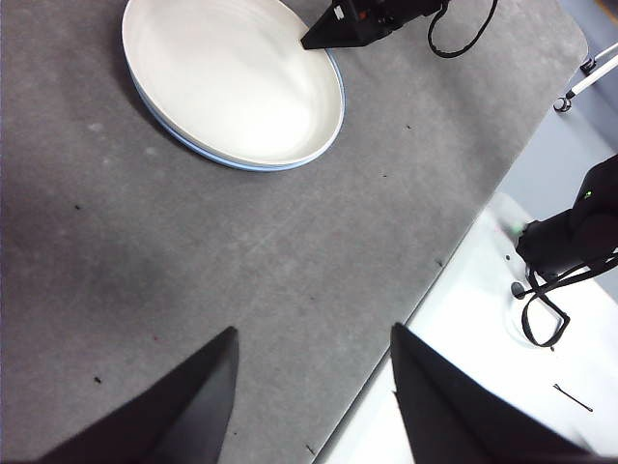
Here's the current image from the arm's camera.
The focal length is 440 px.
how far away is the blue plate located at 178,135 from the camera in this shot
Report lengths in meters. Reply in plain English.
It's roughly 0.356 metres from the lens.
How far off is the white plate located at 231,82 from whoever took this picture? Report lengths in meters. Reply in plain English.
0.410 metres or so.
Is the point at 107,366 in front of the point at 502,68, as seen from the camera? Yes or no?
Yes
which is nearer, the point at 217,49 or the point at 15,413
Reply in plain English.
It's the point at 15,413.
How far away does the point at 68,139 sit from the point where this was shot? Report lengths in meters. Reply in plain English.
I'd estimate 0.330 metres.
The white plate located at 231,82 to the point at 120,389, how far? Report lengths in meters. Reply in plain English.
The distance is about 0.275 metres.
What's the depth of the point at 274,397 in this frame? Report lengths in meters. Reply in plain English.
It's about 0.333 metres away.
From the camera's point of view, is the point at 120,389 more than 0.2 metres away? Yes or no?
Yes
